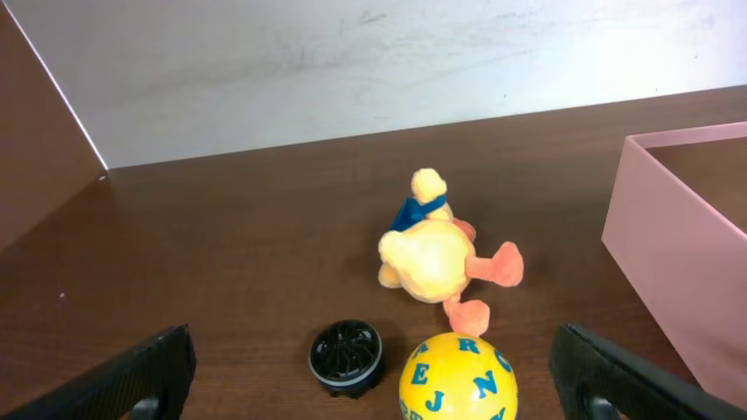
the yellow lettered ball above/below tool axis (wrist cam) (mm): down: 102
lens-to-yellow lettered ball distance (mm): 206
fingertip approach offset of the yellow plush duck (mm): 168
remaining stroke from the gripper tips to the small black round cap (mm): 115
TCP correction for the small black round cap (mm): left: 19, down: 133
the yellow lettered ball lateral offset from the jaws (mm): right: 46
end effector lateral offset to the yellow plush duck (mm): right: 43
